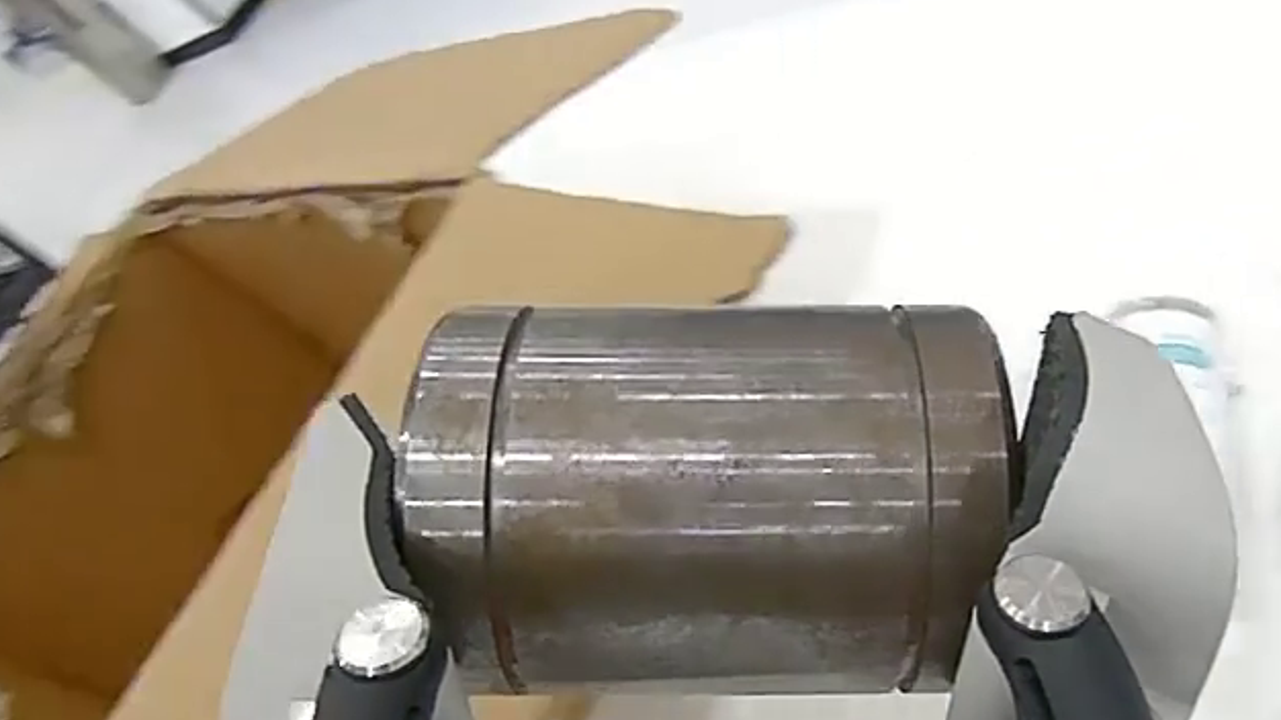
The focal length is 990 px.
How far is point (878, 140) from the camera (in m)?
0.500
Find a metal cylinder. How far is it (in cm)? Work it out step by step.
Position in the image: (741, 502)
Edges: (705, 309), (705, 686)
Size in pixels = 686 - 309 = 377 px
Real size ≈ 4.4 cm
Depth = focal length × real size / size in pixels = 990 × 4.4 / 377 = 11.6 cm
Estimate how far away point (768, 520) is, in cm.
10.6
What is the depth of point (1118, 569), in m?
0.092
